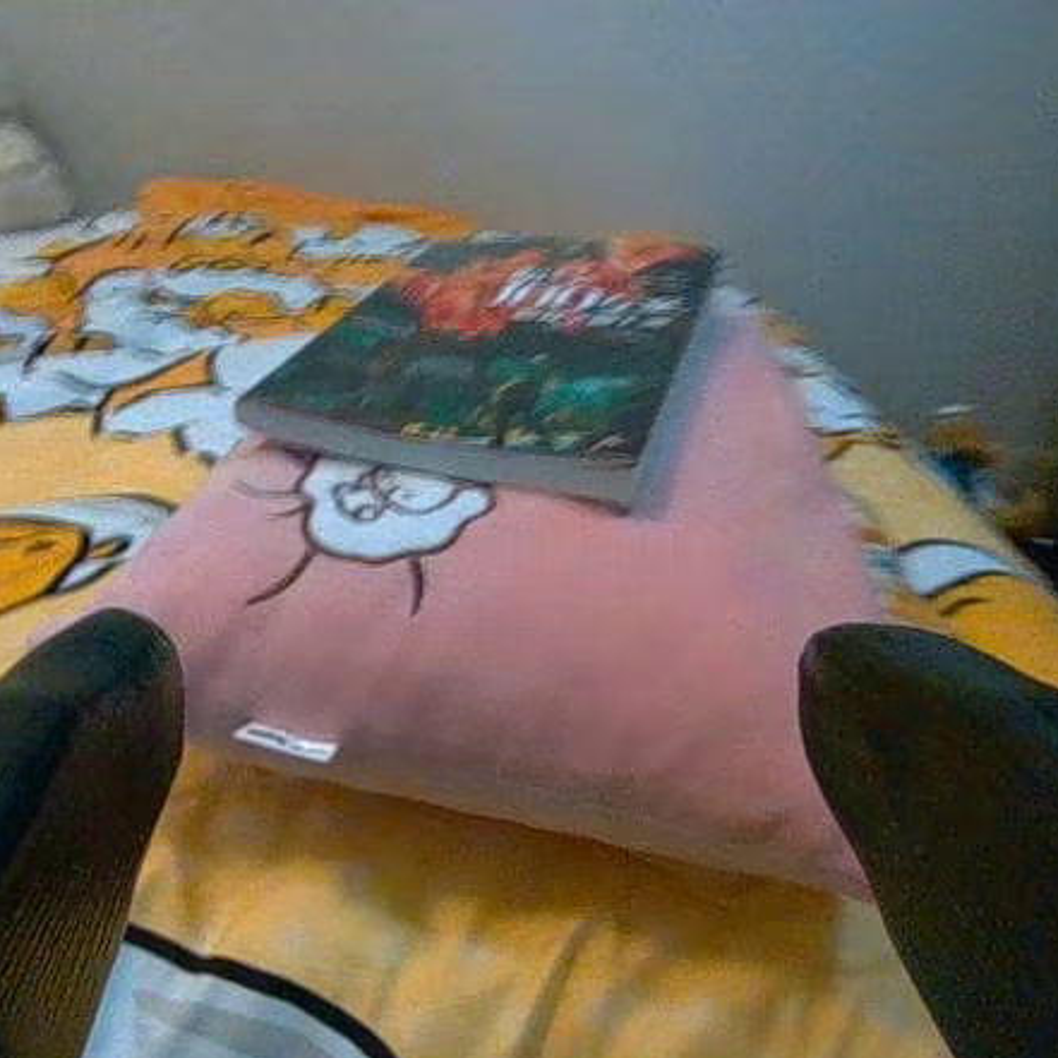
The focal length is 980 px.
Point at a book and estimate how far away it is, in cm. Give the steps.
Position in the image: (505, 346)
Edges: (334, 324), (701, 385)
Size in pixels = sqrt((701 - 334)^2 + (385 - 324)^2) = 372 px
Actual size ≈ 15.0 cm
Distance = focal length * actual size / size in pixels = 980 * 15.0 / 372 = 39.5 cm
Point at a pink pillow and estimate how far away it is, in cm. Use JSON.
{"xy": [564, 636], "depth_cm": 28.0}
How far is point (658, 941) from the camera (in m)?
0.301
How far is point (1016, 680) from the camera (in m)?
0.081
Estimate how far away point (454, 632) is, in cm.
28.2
